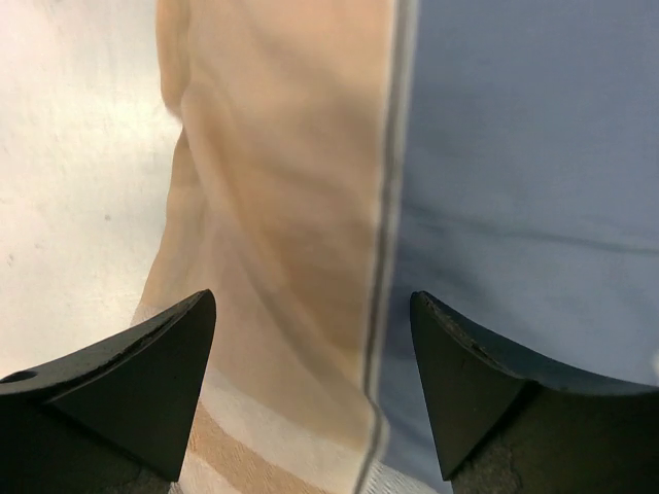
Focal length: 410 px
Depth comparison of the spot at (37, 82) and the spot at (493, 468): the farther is the spot at (37, 82).
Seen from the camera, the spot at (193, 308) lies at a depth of 4.9 inches.
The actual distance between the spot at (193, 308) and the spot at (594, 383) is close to 4.1 inches.
